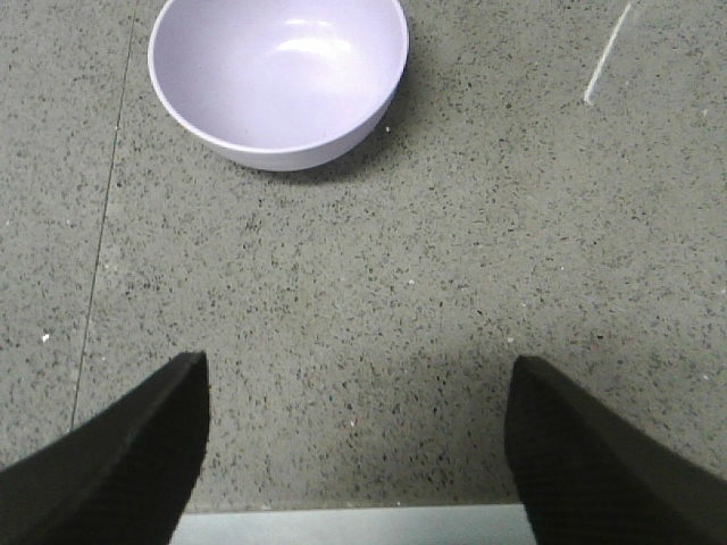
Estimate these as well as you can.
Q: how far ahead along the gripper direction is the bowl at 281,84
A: 25.4cm
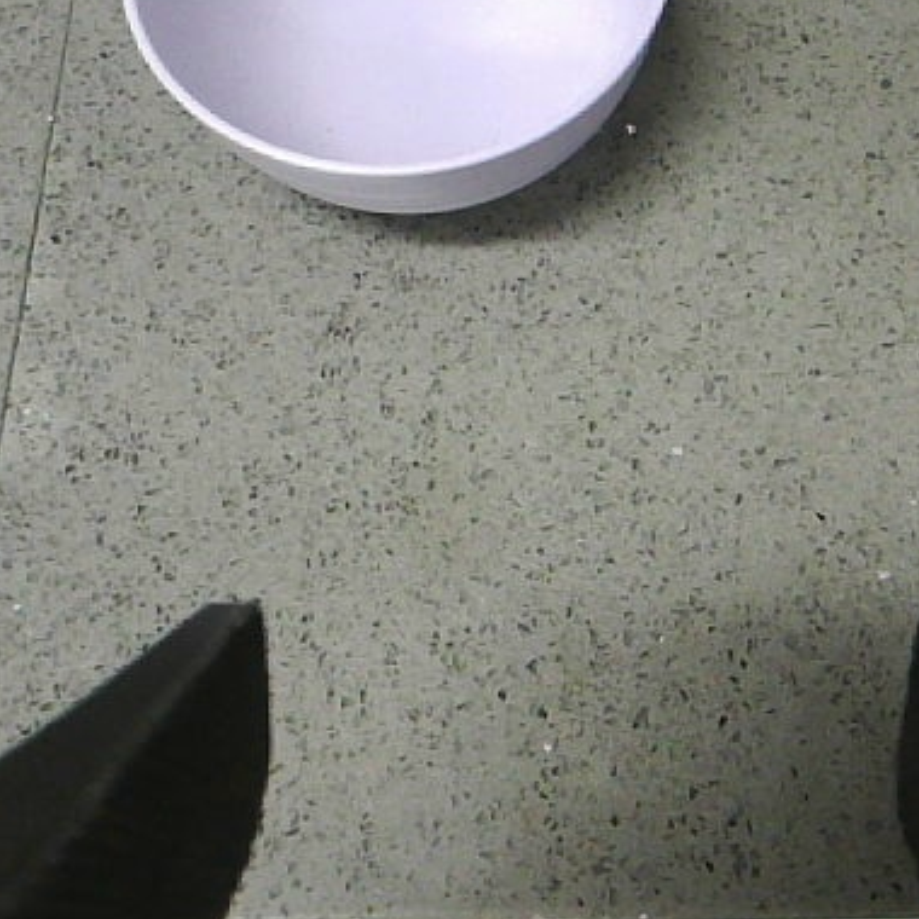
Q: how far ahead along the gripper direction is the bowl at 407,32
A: 25.4cm
